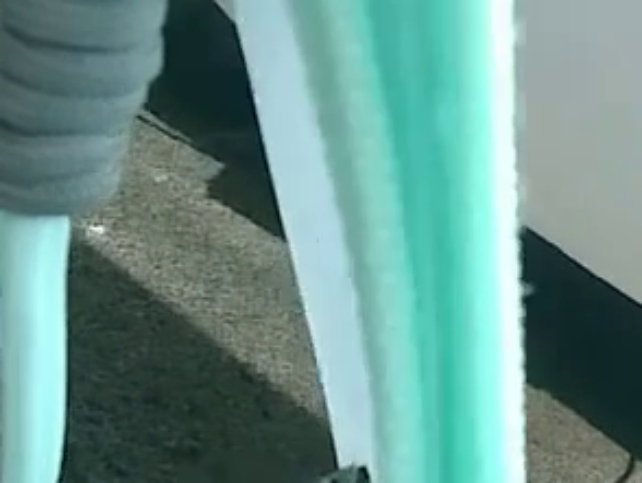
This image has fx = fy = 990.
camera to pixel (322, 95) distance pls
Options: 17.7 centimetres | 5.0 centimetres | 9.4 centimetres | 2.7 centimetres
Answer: 9.4 centimetres
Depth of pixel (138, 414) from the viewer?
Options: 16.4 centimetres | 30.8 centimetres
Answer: 30.8 centimetres
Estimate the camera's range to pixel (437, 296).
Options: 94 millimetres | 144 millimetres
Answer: 94 millimetres
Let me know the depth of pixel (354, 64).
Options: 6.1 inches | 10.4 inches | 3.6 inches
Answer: 3.6 inches
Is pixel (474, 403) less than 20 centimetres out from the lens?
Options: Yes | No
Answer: Yes
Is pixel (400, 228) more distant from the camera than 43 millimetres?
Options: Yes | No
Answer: Yes
